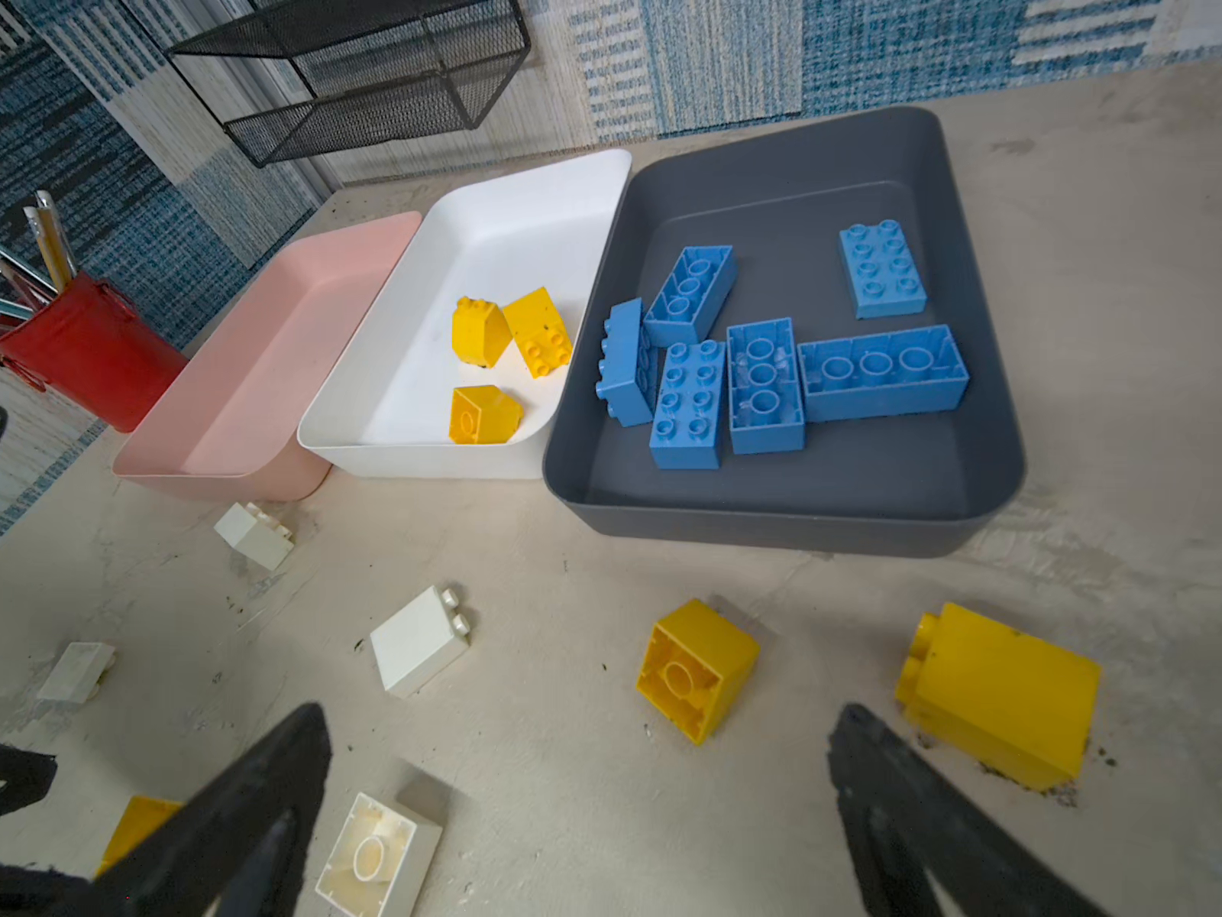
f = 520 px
the white lego at [418, 638] how wide
In centimeters, please.
Answer: roughly 4 cm
Which is nearer to the camera, would you say: the white tray at [515, 234] or the yellow lego at [999, 692]?
Answer: the yellow lego
How far into the scene is the white lego at [418, 638], counting from the camera, in centimeters?
Answer: roughly 24 cm
